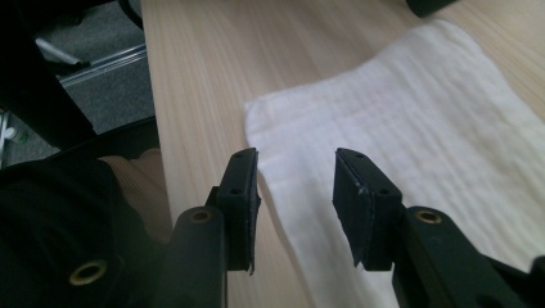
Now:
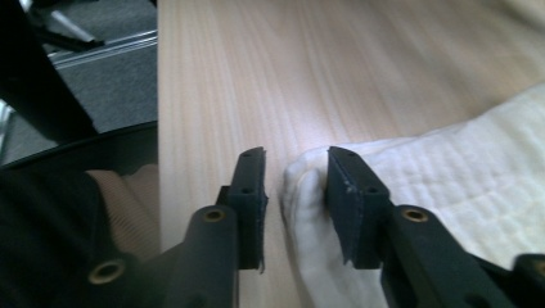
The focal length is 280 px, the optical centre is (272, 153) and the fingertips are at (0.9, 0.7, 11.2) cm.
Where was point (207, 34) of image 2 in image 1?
[184, 35]
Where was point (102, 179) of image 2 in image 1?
[112, 162]
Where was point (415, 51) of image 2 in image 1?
[337, 32]
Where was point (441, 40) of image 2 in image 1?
[354, 20]
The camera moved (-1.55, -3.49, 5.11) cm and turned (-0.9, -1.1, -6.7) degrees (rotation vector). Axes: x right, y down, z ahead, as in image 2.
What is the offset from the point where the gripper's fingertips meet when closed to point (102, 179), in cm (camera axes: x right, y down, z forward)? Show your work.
Same point in image 1: (112, 162)
Lens distortion: small
Without the rotation = (112, 162) rotated by (0.9, 1.1, 6.7) degrees = (119, 139)
Parallax in y = 139 - 179 = -40 px
Pixels from centre = 139 - 153 = -14 px
Depth = (focal length * move down - pixels from centre * move ahead) / parallax = (280 * (-3.49) - (-14) * 5.11) / (-40) = (-977.2 - (-71.54)) / (-40) = -905.66 / (-40) = 22.6 cm
Right of the camera = (x - centre x) * depth / focal length = (102 - 272) * 22.6 / 280 = -13.7 cm
Down from the camera = (y - centre y) * depth / focal length = (179 - 153) * 22.6 / 280 = 2.1 cm
Offset = (right, down, depth) - fingertips = (-13.7, 2.1, 22.6) - (0.9, 0.7, 11.2) = (-14.6, 1.4, 11.4) cm
Between the fingers? no
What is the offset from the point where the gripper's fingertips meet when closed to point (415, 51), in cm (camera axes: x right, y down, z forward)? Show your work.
Same point in image 1: (337, 32)
Lens distortion: small
Without the rotation = (337, 32) rotated by (0.9, 1.1, 6.7) degrees = (357, 35)
Parallax in x = 357 - 415 = -58 px
Pixels from centre = 357 - 272 = 85 px
Depth = (focal length * move right - pixels from centre * move ahead) / parallax = (280 * (-1.55) - 85 * 5.11) / (-58) = (-434 - 434.35) / (-58) = -868.35 / (-58) = 15.0 cm
Right of the camera = (x - centre x) * depth / focal length = (415 - 272) * 15.0 / 280 = 7.7 cm
Down from the camera = (y - centre y) * depth / focal length = (51 - 153) * 15.0 / 280 = -5.5 cm
Offset = (right, down, depth) - fingertips = (7.7, -5.5, 15.0) - (0.9, 0.7, 11.2) = (6.8, -6.2, 3.8) cm
Between the fingers? no
